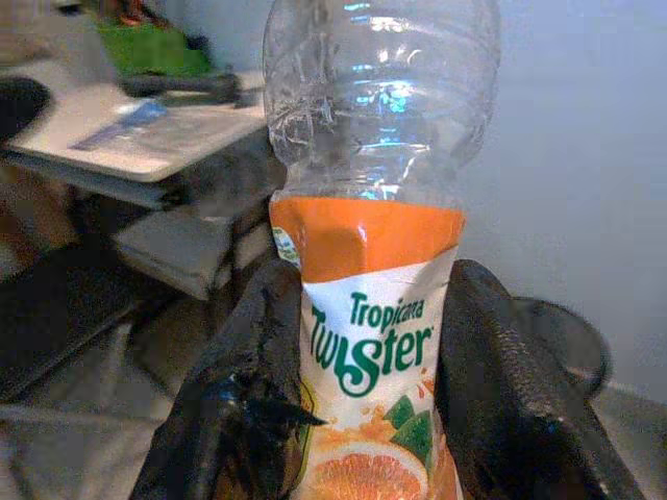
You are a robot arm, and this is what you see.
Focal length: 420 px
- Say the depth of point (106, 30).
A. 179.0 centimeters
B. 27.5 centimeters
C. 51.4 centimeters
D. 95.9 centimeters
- D
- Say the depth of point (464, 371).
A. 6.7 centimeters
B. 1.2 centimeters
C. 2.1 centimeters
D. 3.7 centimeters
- A
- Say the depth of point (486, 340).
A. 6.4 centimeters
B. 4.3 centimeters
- A
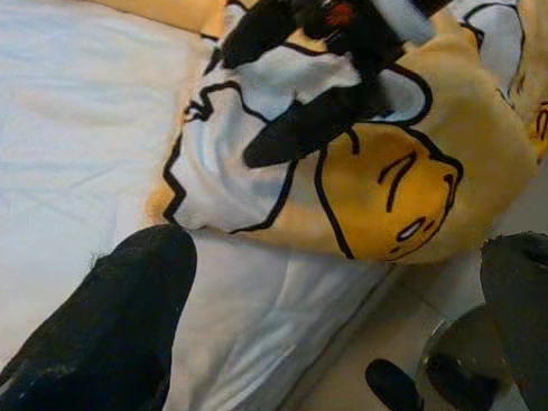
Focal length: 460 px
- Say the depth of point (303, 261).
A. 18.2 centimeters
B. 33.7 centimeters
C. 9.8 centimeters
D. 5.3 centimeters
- B
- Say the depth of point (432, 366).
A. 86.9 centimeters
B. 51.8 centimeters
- B
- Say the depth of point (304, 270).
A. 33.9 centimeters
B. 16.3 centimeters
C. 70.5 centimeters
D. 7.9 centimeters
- A
